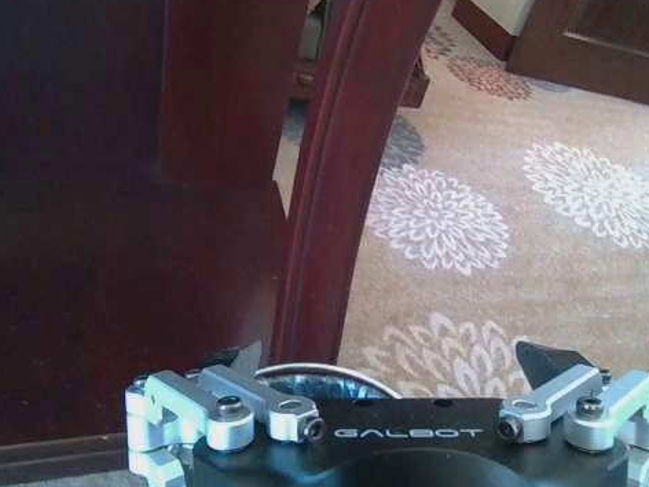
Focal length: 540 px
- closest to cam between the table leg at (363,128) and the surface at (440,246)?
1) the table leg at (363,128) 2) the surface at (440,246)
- 1
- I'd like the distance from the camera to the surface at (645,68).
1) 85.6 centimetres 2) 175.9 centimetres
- 2
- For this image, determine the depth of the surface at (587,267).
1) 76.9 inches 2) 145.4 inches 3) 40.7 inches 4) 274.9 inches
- 3
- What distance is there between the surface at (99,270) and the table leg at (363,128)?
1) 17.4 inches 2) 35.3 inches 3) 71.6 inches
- 1
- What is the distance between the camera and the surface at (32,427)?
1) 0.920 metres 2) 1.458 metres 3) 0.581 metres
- 3
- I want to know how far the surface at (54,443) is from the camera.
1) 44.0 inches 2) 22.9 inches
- 2
